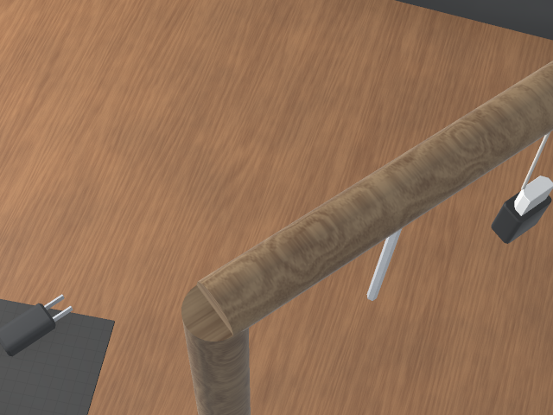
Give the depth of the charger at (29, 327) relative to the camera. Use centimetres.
roughly 80.3 centimeters
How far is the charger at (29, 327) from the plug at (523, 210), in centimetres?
roughly 45.0 centimeters
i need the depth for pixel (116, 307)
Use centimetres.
roughly 83.4 centimeters
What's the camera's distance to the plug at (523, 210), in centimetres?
roughly 49.3 centimeters
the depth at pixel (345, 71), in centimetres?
roughly 95.3 centimeters
